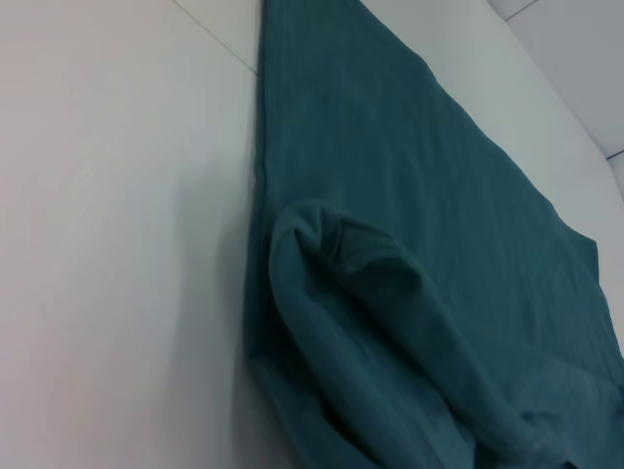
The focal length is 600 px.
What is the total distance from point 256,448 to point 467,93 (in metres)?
0.479

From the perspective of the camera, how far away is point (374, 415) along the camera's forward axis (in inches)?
9.38

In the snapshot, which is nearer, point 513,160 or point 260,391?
point 260,391

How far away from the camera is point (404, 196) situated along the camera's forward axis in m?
0.393

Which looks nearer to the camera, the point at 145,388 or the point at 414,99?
the point at 145,388

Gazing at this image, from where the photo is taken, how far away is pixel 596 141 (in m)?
1.051

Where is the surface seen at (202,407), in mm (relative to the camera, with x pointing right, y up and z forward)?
(-38, -60, 206)

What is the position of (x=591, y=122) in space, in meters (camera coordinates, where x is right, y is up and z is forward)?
(0.468, 0.188, 1.023)

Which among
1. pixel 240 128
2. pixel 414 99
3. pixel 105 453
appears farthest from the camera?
pixel 414 99

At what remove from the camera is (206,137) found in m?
0.269

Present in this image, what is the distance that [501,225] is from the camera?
1.684 ft

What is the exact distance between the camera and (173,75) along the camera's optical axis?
0.884ft

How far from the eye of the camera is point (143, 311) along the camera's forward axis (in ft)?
0.670

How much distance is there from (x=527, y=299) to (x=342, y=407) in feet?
0.967

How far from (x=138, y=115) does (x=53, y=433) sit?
0.128 metres

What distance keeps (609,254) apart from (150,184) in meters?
0.718

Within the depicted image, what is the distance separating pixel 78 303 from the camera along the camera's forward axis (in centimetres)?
18.7
